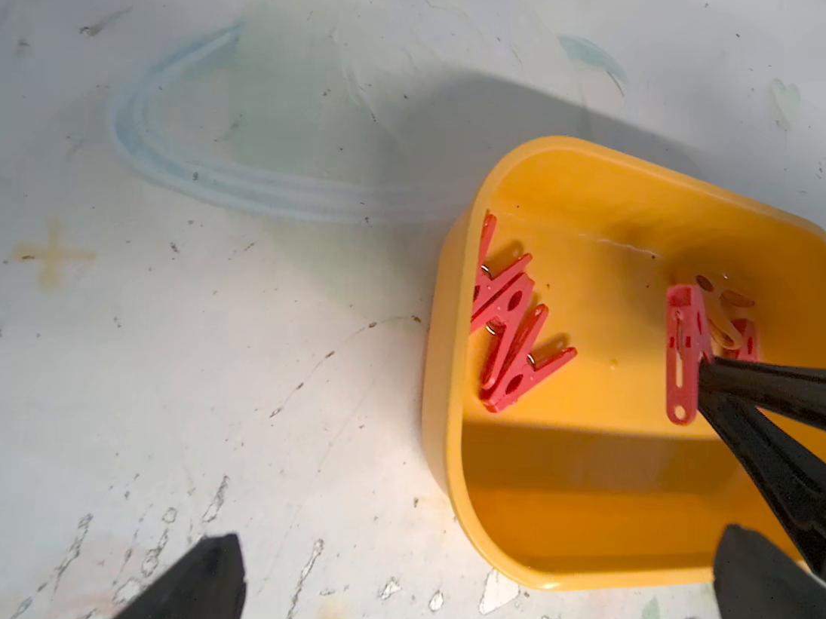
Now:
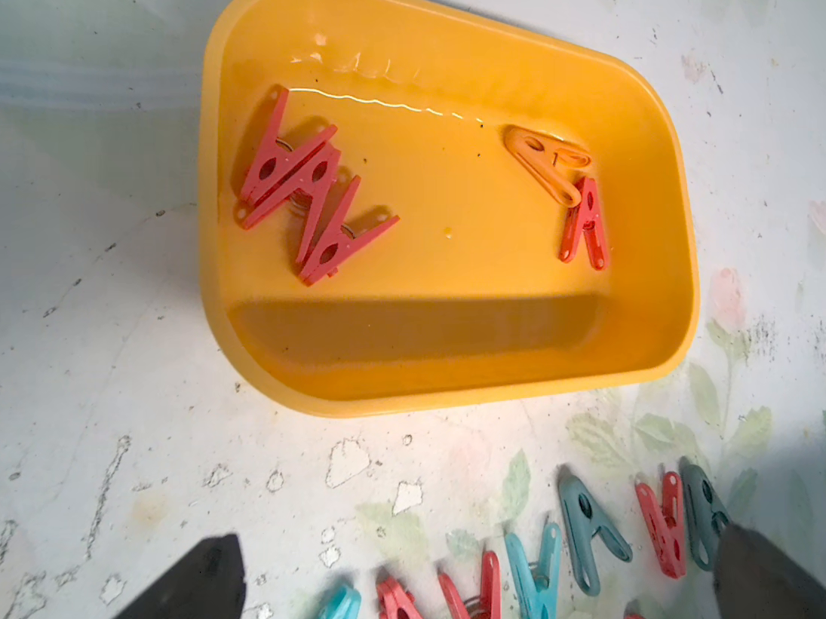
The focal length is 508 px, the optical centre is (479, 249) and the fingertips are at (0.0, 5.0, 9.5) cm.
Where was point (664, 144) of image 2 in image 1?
out of view
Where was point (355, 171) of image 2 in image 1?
[542, 300]
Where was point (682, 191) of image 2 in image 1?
out of view
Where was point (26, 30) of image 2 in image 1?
[288, 144]
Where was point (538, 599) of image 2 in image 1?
out of view
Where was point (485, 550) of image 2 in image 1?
out of view
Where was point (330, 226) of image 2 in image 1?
[518, 356]
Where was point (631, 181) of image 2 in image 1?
[799, 333]
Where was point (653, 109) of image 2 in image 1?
out of view
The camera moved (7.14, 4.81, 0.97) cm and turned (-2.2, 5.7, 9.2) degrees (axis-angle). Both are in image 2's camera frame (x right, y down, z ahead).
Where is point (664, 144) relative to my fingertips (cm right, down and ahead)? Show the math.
In image 1: out of view, so can't triangulate
Estimated depth ≈ 29.4 cm
Right of the camera ≈ 10.8 cm
Down from the camera ≈ -5.7 cm
From the fingertips = (right, down, depth) − fingertips = (10.8, -5.7, 29.4) − (0.0, 5.0, 9.5) = (10.8, -10.7, 19.9) cm
Between the fingers? no
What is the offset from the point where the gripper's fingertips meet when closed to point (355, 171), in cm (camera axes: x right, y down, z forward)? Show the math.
In image 1: (542, 300)
Lens distortion: small
With the camera's turn undone = (542, 300) rotated by (2.2, -5.7, -9.2) degrees = (497, 274)
Disparity in x = 497 − 355 = 142 px
Pixels from centre = 497 − 479 = 18 px
Depth = (focal length × move right − pixels from centre × move ahead) / disparity = (508 × 7.14 − 18 × 0.97) / 142 = (3627.12 − 17.46) / 142 = 3609.66 / 142 = 25.4 cm
Right of the camera ≈ -6.2 cm
Down from the camera ≈ -3.6 cm
From the fingertips = (right, down, depth) − fingertips = (-6.2, -3.6, 25.4) − (0.0, 5.0, 9.5) = (-6.2, -8.6, 15.9) cm
Between the fingers? no
